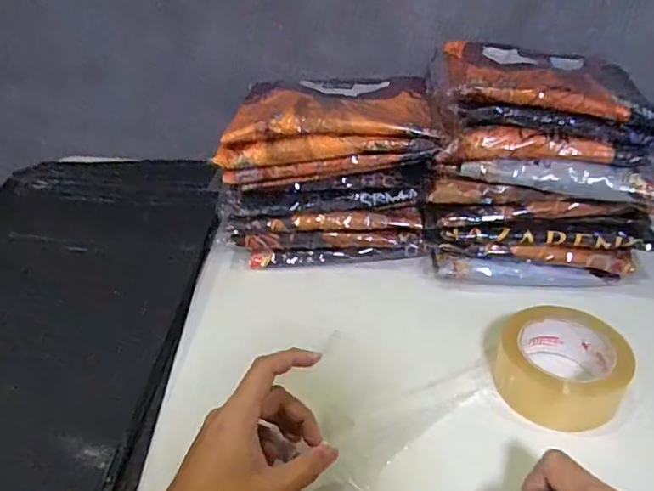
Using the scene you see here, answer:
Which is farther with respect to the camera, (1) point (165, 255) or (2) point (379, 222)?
(1) point (165, 255)

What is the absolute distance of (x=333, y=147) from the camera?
57.4 centimetres

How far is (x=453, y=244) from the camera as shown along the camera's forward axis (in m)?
0.614

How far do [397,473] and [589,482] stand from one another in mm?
147

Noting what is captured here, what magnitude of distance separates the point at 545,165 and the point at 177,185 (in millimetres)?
501

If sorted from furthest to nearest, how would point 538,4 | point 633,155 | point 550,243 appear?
point 538,4 → point 550,243 → point 633,155

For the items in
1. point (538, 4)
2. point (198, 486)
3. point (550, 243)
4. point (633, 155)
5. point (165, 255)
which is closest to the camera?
point (198, 486)

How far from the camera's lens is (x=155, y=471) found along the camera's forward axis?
1.447 feet

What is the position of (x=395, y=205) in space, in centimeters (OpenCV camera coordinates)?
(8.0, -4.7, 62.7)

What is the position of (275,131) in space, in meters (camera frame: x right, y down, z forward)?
(-0.055, -0.122, 0.572)

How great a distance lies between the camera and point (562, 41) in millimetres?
690

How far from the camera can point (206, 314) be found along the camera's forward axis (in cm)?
58.1

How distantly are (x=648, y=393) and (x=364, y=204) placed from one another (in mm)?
343

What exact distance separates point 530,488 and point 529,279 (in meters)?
0.292

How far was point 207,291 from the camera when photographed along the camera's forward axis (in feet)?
1.995

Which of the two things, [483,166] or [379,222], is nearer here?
[483,166]

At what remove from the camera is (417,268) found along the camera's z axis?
0.640m

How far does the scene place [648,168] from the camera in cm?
54.6

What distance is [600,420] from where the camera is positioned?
47.2 cm

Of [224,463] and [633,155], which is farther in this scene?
[633,155]

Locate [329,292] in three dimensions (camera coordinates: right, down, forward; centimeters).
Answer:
(0.4, 5.7, 64.3)

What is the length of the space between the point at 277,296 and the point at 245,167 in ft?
0.499

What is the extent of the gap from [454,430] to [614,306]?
25.9cm
